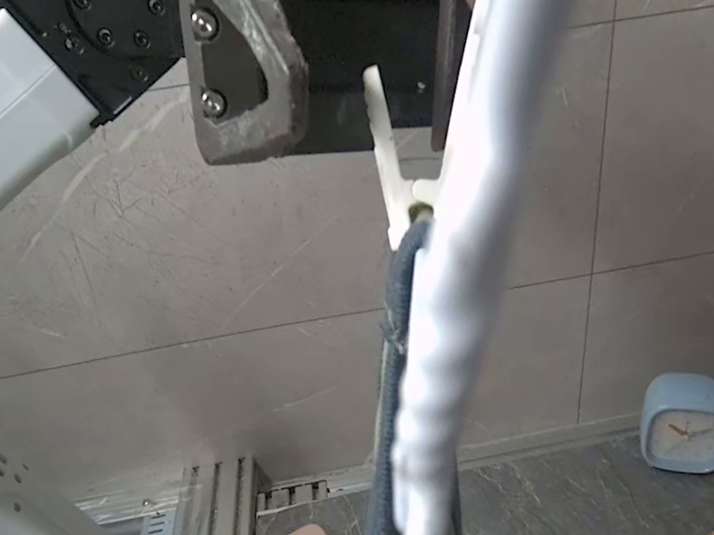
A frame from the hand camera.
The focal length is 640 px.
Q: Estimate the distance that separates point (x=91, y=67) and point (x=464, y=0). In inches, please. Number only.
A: 6.3
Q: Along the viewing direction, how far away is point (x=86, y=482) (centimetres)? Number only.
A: 80.5
